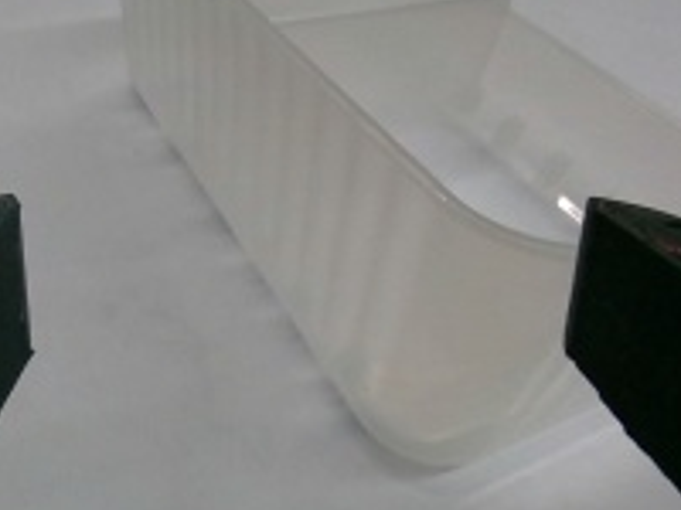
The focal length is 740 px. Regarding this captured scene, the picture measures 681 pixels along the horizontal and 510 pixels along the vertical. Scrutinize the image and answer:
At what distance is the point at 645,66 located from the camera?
403 mm

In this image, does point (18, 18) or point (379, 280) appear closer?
point (379, 280)

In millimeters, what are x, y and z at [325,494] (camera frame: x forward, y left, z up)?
(195, 5, -61)

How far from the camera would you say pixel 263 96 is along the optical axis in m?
0.192

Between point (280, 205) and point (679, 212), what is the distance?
141mm

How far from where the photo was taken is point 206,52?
215 millimetres

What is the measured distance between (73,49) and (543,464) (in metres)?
0.254

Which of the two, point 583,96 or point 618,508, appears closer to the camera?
point 618,508

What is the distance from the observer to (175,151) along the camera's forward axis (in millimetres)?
281

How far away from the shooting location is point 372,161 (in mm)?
156

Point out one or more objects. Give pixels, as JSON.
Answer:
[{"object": "clear tray", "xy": [355, 181]}]

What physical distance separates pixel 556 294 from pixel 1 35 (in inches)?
11.10

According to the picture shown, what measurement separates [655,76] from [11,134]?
1.035ft

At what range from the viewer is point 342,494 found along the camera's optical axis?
0.643ft

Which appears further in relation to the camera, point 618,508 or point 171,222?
point 171,222

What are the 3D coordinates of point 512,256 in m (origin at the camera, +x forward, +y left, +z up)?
(0.138, -0.030, 0.000)

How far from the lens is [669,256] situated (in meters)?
0.088

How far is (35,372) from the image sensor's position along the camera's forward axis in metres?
0.202
